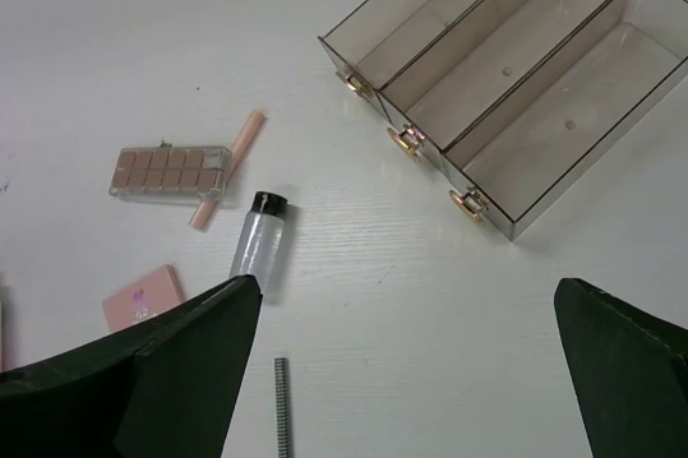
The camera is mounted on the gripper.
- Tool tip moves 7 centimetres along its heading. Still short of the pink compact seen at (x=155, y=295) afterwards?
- Yes.
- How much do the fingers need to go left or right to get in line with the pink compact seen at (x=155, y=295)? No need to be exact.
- Left: 9 inches.
